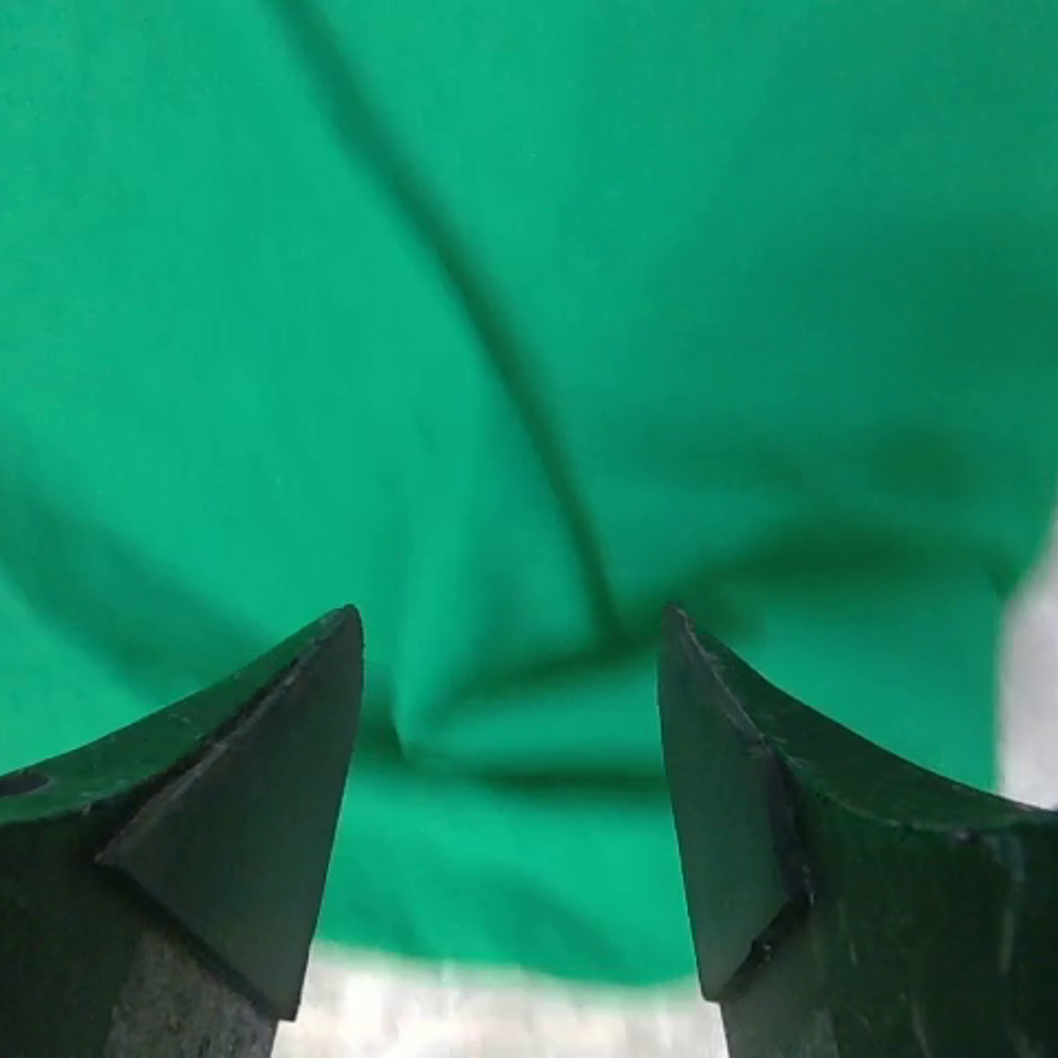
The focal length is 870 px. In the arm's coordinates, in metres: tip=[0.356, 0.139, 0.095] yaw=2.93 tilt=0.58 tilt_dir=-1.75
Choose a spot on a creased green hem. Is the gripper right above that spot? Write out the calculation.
Creased green hem: pixel (479, 289)
Spot straight below the gripper: (527, 505)
Gap right in the image ≈ -0.011 m
Gap up in the image ≈ 0.055 m
Image right, in the arm's axes = (cos(yaw), sin(yaw)) = (cos(2.93), sin(2.93)) = (-0.978, 0.210)
Image up, in the arm's axes = (-sin(yaw), cos(yaw)) = (-0.210, -0.978)
Move = gap right × image right + gap up × image up = -0.011 × (-0.978, 0.210) + 0.055 × (-0.210, -0.978) = (-0.001, -0.056) m
Target = tip + move = (0.356, 0.139) + (-0.001, -0.056) = (0.355, 0.083) m
Length of the move = √((-0.001)² + (-0.056)²) = 0.056 m
Lined up (within 0.02 m)? 0.056 ≥ 0.02, so no
